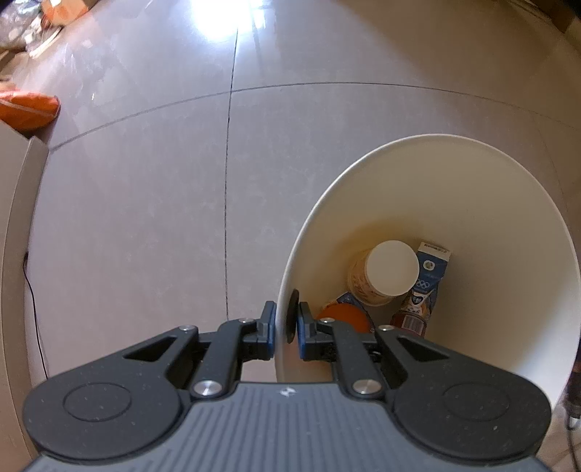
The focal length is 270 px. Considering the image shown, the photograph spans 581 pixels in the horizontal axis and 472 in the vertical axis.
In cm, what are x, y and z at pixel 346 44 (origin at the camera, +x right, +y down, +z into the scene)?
(12.7, -45.1, 48.1)

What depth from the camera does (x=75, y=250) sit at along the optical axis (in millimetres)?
409

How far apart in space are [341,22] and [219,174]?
20.07 inches

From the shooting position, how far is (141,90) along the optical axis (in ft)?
1.563

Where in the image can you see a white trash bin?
(454, 189)

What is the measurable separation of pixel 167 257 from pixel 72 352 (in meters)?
0.290

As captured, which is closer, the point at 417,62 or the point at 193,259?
the point at 193,259

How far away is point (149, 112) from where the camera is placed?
460 millimetres

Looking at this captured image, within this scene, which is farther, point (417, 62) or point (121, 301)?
point (417, 62)

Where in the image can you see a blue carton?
[430,269]

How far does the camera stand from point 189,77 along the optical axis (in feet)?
1.555

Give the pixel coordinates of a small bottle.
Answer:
[410, 321]

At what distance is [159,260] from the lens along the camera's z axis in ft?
1.300

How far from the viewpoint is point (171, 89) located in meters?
0.469

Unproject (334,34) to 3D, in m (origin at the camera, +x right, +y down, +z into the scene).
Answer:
(0.106, -0.493, 0.491)

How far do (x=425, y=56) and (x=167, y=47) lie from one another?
63.2 cm

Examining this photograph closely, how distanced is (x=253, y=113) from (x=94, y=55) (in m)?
0.701

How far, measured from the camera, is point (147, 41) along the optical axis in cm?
52.7

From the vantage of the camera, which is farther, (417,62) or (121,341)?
(417,62)

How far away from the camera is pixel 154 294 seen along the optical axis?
15.19 inches

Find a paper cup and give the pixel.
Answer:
(385,272)

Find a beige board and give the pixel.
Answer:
(18, 236)

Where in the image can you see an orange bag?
(27, 109)
